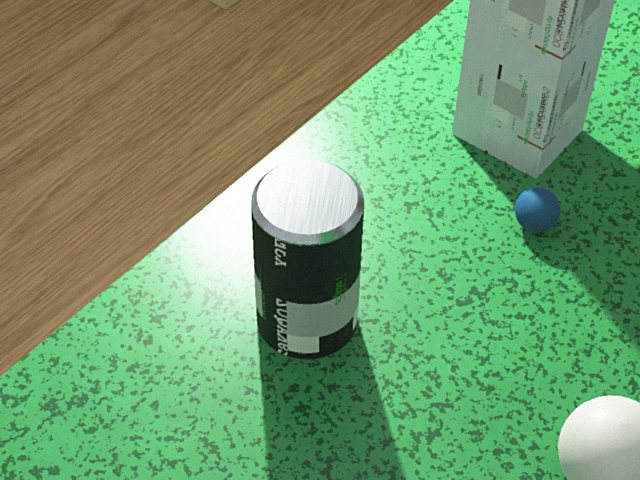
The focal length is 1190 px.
Prompt: Which is the more faraway one, the ball at (537, 209) or the can at (307, 257)?
Response: The ball.

Prompt: Estimate the true distance between pixel (170, 263) and the ball at (537, 209).
Response: About 25.2 cm.

Prompt: Can you tell me which is farther away, pixel (321, 293) or pixel (170, 263)?
Response: Pixel (170, 263).

Prompt: Could you estimate how far pixel (304, 333) is from the camera?
Response: About 73.3 cm.

Prompt: Work out how far pixel (321, 293) is from the can at (307, 257).
Response: About 3.6 cm.

Prompt: Figure out whether pixel (7, 43) or pixel (456, 118) is nearer the camera.
Response: Pixel (456, 118).

